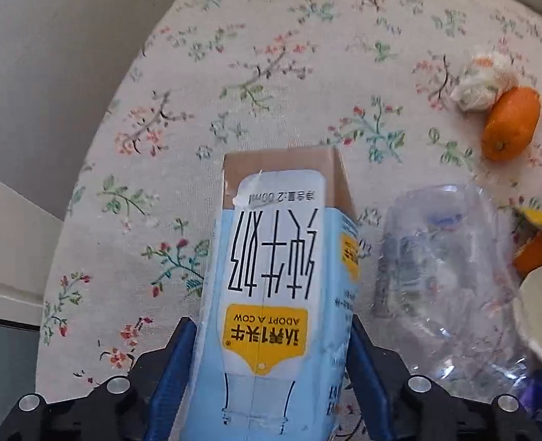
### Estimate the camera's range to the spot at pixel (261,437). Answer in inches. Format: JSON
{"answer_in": 3.1}

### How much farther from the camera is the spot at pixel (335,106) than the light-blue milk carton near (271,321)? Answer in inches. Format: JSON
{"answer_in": 3.5}

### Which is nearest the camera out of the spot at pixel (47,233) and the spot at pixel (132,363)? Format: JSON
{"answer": "spot at pixel (132,363)"}

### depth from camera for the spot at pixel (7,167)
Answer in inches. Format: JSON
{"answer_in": 9.3}

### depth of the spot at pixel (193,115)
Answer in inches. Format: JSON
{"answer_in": 7.6}

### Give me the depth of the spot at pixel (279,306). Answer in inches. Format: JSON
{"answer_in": 3.8}

